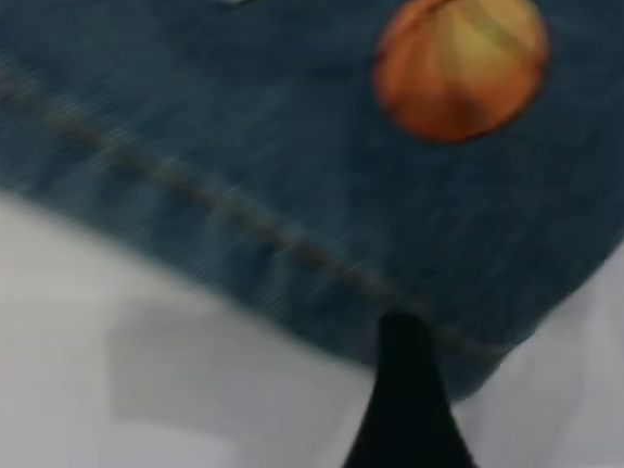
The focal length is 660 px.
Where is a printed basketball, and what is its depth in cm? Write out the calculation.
Location: (461, 54)
Edges: (390, 111), (535, 6)
Span in pixels = sqrt((535 - 390)^2 + (111 - 6)^2) = 179 px
True span ≈ 3.0 cm
Distance from the camera = focal length * true span / span in pixels = 660 * 3.0 / 179 = 11.1 cm
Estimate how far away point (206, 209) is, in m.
0.126
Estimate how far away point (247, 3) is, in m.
0.115
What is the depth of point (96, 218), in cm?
12.6
